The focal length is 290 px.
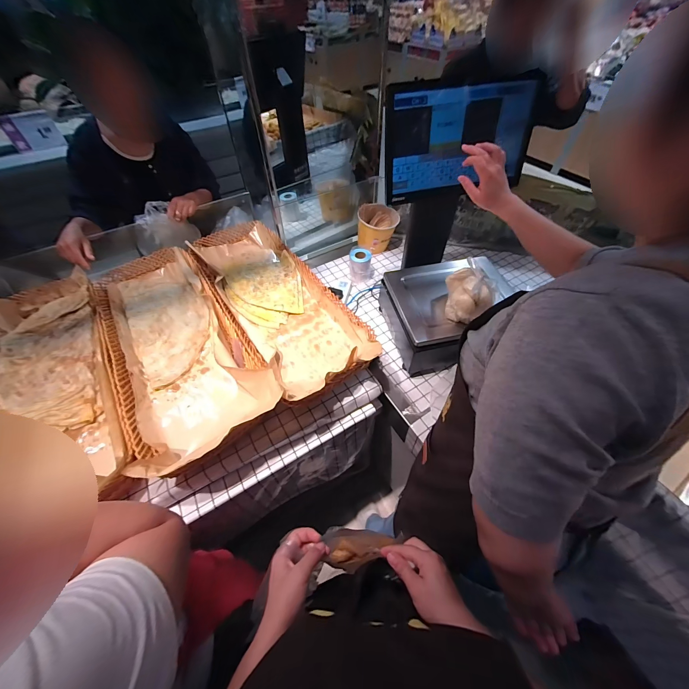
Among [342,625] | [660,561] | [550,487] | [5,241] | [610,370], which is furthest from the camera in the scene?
[5,241]

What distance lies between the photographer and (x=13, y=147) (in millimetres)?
1419

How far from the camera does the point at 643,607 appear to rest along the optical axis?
1.971ft

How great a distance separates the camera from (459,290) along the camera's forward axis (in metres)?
0.72

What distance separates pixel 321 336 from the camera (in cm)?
89.7

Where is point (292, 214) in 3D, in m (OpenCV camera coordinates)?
(-0.240, -0.600, 1.352)

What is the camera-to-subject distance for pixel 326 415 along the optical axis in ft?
2.58

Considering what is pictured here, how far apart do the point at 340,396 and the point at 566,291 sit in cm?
60.1

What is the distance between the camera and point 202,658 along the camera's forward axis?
0.46 meters

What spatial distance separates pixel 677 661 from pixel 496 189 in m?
1.06

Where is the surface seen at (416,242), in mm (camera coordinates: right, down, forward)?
(230, -328, 940)

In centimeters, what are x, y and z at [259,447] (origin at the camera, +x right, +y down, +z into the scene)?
(-21.4, 25.8, 73.6)

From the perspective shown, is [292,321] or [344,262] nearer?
[292,321]

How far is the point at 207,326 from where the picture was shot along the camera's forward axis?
89.4 centimetres

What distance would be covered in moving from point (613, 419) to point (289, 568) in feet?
1.34

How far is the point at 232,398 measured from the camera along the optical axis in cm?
78.0

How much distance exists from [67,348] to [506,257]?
151.2cm

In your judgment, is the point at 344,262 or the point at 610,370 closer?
the point at 610,370

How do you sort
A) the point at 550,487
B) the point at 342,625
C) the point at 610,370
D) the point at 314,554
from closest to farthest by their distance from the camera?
the point at 610,370, the point at 550,487, the point at 342,625, the point at 314,554

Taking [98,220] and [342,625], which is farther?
[98,220]

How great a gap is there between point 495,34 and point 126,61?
1322 mm

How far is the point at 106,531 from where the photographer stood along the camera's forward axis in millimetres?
369

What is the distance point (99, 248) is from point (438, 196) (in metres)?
0.99
